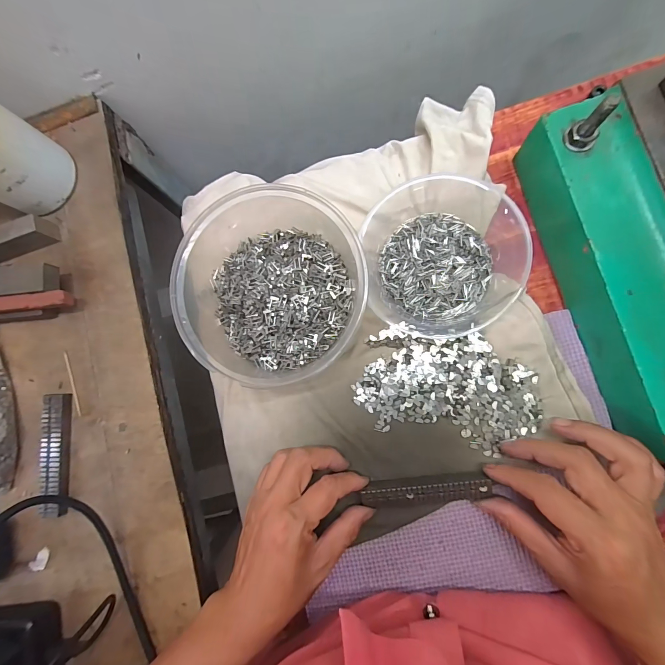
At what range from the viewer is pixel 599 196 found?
0.755ft

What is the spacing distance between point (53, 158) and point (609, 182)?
0.44 metres

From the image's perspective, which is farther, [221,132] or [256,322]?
[221,132]

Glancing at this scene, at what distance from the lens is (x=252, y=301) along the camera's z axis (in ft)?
0.82

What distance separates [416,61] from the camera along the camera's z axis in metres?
0.39

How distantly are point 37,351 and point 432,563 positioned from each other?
38.1 centimetres

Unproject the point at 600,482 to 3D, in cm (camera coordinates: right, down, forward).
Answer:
(16.4, 9.2, 20.4)

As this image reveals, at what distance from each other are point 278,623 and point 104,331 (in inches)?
10.39

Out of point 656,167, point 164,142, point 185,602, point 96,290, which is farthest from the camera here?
point 164,142

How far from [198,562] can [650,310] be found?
37.7 centimetres

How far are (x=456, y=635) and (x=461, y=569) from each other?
67 millimetres

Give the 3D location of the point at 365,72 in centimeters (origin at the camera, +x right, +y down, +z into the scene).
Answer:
(3.9, -31.1, 39.7)

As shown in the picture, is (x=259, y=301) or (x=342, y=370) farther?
(x=342, y=370)

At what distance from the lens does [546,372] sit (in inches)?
10.29

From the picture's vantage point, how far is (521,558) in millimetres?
257

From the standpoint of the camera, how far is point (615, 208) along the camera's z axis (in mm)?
226

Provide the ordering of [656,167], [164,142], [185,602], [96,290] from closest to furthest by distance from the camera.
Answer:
[656,167] < [185,602] < [96,290] < [164,142]

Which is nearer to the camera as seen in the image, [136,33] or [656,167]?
[656,167]

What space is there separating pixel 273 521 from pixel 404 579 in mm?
128

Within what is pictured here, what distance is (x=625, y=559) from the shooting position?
0.18 metres

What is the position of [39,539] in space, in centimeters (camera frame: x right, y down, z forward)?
(-24.6, 17.3, 27.9)

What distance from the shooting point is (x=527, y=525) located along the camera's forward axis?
0.23 metres

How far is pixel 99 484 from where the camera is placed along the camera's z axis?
0.910ft
